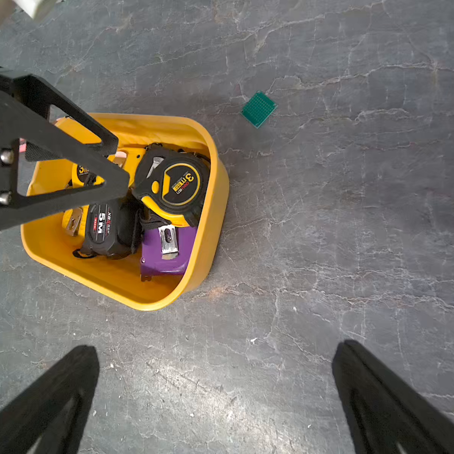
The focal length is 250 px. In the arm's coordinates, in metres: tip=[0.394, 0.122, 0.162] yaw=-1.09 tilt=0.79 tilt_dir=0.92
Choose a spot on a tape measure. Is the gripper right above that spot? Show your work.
Tape measure: at (171, 173)
Going straight down, the gripper lands at: (282, 318)
Error right in the image ≈ -0.090 m
Error up in the image ≈ 0.124 m
Image right, in the arm's axes = (cos(yaw), sin(yaw)) = (cos(-1.09), sin(-1.09)) = (0.462, -0.887)
Image up, in the arm's axes = (-sin(yaw), cos(yaw)) = (0.887, 0.462)
Move = error right · image right + error up · image up = -0.090 · (0.462, -0.887) + 0.124 · (0.887, 0.462) = (0.068, 0.137) m
Target = tip + move = (0.394, 0.122) + (0.068, 0.137) = (0.462, 0.259) m
Length of the move = √(0.068² + 0.137²) = 0.153 m
Lined up (within 0.02 m)? 0.153 ≥ 0.02, so no
